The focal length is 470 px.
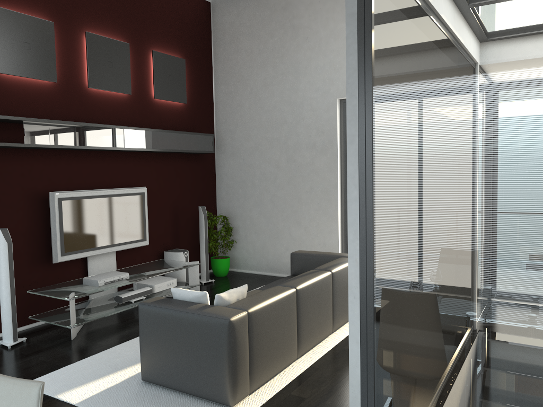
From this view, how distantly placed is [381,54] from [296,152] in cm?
536

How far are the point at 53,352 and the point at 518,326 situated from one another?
4.18 metres

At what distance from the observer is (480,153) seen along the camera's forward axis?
5.51 feet

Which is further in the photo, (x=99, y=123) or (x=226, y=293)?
(x=99, y=123)

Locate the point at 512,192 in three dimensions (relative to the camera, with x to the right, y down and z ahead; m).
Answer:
(0.84, -0.04, 1.64)

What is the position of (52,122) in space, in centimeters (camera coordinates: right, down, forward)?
(-237, -88, 510)

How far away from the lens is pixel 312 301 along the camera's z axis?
434cm

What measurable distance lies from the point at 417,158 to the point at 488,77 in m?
0.37

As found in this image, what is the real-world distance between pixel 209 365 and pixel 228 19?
5.99 metres

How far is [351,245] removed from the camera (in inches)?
77.0

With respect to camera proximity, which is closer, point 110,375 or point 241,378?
point 241,378

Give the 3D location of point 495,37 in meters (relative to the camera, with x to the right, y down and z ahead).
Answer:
(0.78, -0.57, 1.63)

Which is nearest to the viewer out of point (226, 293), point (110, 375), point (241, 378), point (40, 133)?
point (241, 378)

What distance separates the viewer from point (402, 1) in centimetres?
178

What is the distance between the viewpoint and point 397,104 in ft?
5.97

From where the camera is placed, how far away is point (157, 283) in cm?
613

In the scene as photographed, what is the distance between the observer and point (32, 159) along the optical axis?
5224 mm

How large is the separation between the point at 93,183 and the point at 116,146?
22.0 inches

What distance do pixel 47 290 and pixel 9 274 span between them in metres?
0.58

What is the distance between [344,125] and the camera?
270 inches

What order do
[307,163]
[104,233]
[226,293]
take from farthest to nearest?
[307,163], [104,233], [226,293]

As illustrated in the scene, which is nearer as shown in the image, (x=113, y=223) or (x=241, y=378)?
(x=241, y=378)

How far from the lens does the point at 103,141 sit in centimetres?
568
